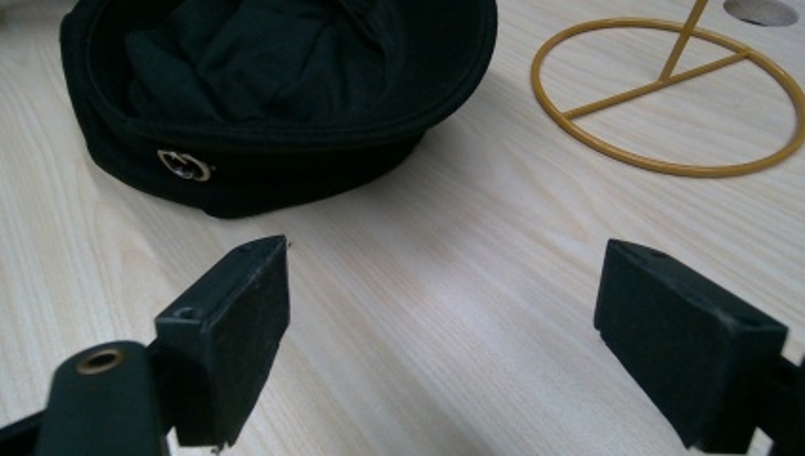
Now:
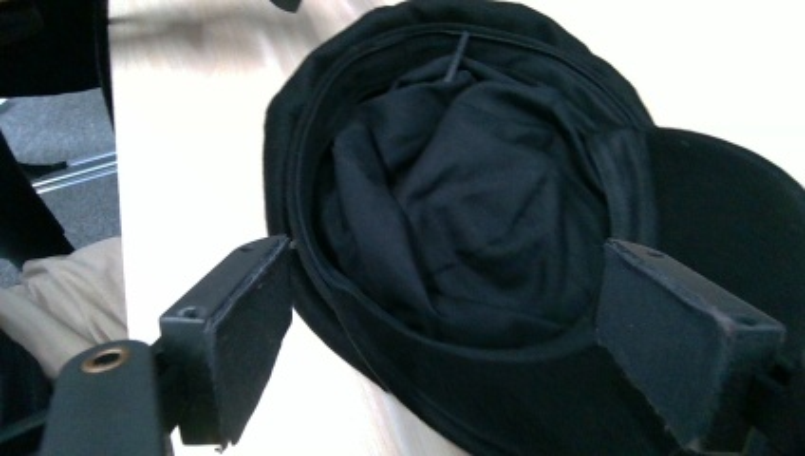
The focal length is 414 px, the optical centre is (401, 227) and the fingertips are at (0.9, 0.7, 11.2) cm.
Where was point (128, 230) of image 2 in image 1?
out of view
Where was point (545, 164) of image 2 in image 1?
[322, 25]
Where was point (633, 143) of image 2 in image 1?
[391, 1]
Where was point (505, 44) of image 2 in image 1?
out of view
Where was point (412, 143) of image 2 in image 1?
[205, 25]
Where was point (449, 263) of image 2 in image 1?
[254, 116]
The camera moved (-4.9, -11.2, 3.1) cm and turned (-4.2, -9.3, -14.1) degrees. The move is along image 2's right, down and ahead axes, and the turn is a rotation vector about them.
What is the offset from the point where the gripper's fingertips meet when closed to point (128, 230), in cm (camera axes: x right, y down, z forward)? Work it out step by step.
Match in image 1: out of view, so can't triangulate
Depth by eye ≈ 24.0 cm
Right of the camera ≈ -16.0 cm
Down from the camera ≈ 0.2 cm
From the fingertips = (right, down, depth) - fingertips = (-16.0, 0.2, 24.0) - (0.9, 0.7, 11.2) = (-16.9, -0.5, 12.8) cm
If I closed now, would that point be between the fingertips? no
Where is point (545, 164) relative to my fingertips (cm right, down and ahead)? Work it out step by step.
Match in image 1: (322, 25)
Lens distortion: small
Without the rotation = (322, 25) rotated by (4.2, 9.3, 14.1) degrees = (444, -17)
Shift in y = -17 - 164 = -181 px
Pixels from centre = -17 - 227 = -244 px
Depth = (focal length × move down - pixels from centre × move ahead) / shift = (414 × (-11.2) - (-244) × 3.1) / (-181) = (-4636.8 - (-756.4)) / (-181) = -3880.4 / (-181) = 21.4 cm
Right of the camera = (x - centre x) × depth / focal length = (545 - 401) × 21.4 / 414 = 7.4 cm
Down from the camera = (y - centre y) × depth / focal length = (164 - 227) × 21.4 / 414 = -3.3 cm
From the fingertips = (right, down, depth) - fingertips = (7.4, -3.3, 21.4) - (0.9, 0.7, 11.2) = (6.5, -4.0, 10.2) cm
If I closed now, would that point be between the fingertips? no
